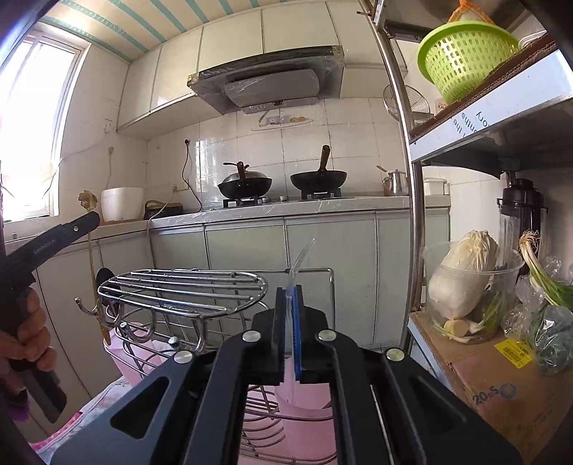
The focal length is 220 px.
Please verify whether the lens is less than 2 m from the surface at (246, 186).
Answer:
yes
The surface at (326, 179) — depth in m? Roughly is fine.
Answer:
1.09 m
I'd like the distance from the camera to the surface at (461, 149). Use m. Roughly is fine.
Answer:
0.27 m
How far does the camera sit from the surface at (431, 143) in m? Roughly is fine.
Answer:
0.30 m
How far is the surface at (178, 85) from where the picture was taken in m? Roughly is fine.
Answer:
1.10 m
